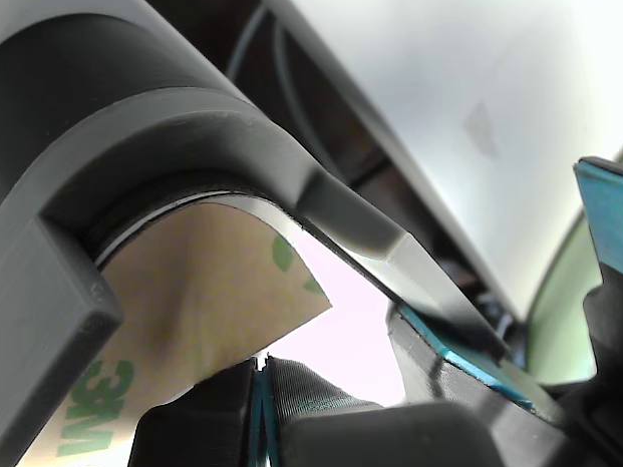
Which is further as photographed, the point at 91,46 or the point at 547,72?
the point at 547,72

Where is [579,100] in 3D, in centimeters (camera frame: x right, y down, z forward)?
(16.7, -8.4, 39.5)

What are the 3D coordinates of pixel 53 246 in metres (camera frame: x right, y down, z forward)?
(-0.034, 0.002, 0.086)

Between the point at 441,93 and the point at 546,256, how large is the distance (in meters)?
0.24

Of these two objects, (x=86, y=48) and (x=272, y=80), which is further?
(x=272, y=80)

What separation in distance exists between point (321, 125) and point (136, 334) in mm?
170

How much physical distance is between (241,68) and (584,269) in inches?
14.91

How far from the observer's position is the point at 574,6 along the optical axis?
0.33 meters

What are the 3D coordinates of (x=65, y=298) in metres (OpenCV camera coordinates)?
(-0.031, 0.008, 0.081)

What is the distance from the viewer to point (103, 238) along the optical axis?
96 millimetres

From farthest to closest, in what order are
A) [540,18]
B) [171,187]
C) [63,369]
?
[540,18], [171,187], [63,369]

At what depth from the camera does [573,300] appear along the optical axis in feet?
1.70

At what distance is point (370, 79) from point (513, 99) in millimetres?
113

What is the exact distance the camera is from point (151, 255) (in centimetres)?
10.0

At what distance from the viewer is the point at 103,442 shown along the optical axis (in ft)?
0.38

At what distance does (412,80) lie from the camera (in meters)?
0.28

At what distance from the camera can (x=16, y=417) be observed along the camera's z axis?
7.7 cm

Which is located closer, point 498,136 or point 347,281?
point 347,281

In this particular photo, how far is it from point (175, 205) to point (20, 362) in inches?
1.30

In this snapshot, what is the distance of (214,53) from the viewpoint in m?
0.21

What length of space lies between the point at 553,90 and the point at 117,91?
0.32 m

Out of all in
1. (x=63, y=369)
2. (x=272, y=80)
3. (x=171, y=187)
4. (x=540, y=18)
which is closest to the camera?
(x=63, y=369)

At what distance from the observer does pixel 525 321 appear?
548mm
